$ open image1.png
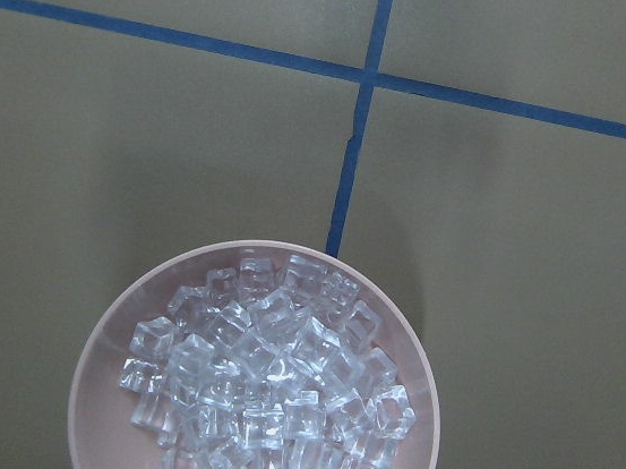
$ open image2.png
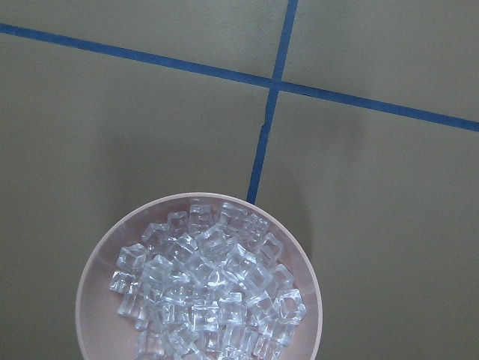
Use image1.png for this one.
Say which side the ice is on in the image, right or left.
left
